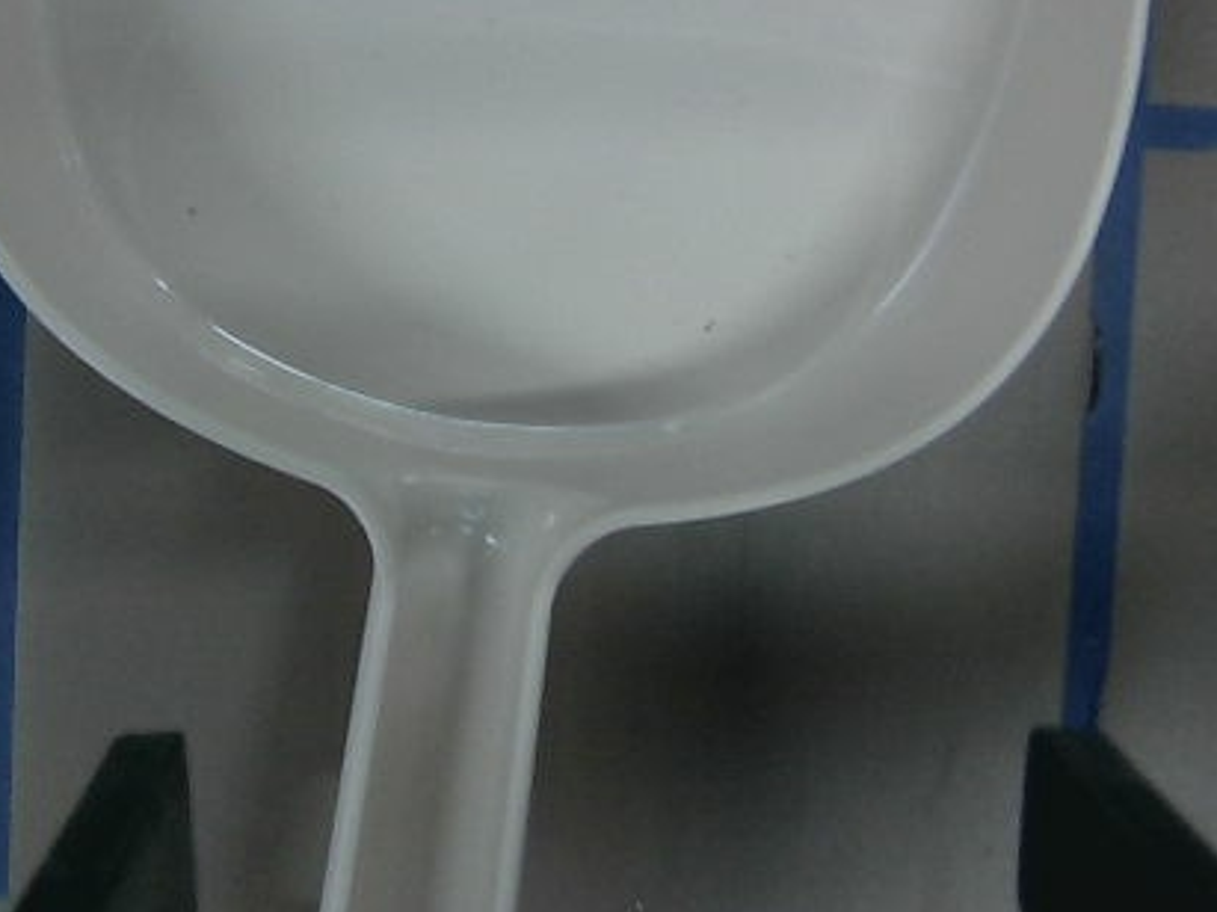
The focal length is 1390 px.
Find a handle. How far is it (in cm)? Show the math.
Pixel: (439, 762)
Endpoints: (339, 803), (521, 825)
Apparent size = sqrt((521 - 339)**2 + (825 - 803)**2) = 183 px
Physical size ~ 3.2 cm
Depth = focal length * physical size / apparent size = 1390 * 3.2 / 183 = 24.3 cm
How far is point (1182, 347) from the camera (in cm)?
31.0
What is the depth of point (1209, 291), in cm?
31.0
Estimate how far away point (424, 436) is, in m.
0.281
